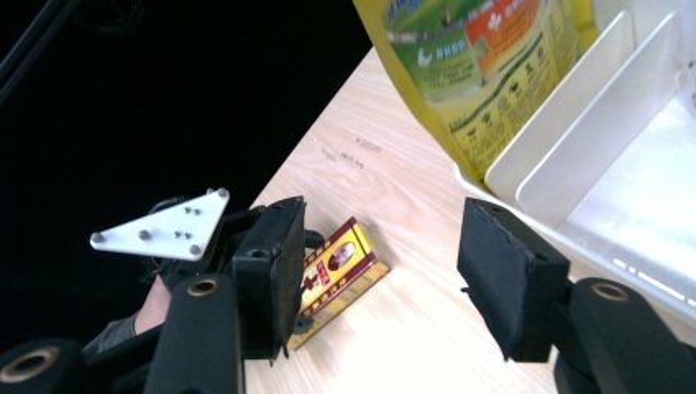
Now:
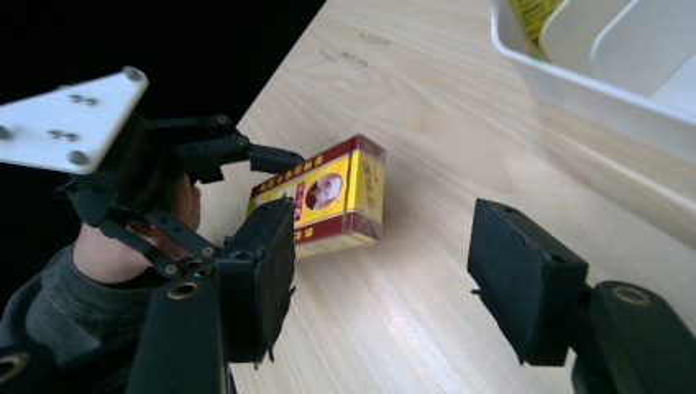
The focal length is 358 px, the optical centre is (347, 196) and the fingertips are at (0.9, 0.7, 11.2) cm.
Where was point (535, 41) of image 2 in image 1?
[482, 181]
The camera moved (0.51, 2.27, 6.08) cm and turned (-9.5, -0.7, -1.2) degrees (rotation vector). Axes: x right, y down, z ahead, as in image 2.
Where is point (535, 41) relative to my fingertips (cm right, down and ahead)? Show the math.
In image 1: (482, 181)
Lens distortion: small
With the camera's turn undone = (482, 181) rotated by (9.5, 0.7, 1.2) degrees = (491, 123)
Disparity in y = 123 - 41 = 82 px
Pixels from centre = 123 - 196 = -73 px
Depth = (focal length * move down - pixels from centre * move ahead) / disparity = (358 * 2.27 - (-73) * 6.08) / 82 = (812.66 - (-443.84)) / 82 = 1256.5 / 82 = 15.3 cm
Right of the camera = (x - centre x) * depth / focal length = (535 - 347) * 15.3 / 358 = 8.0 cm
Down from the camera = (y - centre y) * depth / focal length = (41 - 196) * 15.3 / 358 = -6.6 cm
Offset = (right, down, depth) - fingertips = (8.0, -6.6, 15.3) - (0.9, 0.7, 11.2) = (7.1, -7.3, 4.1) cm
If I closed now, would that point be between the fingertips? no
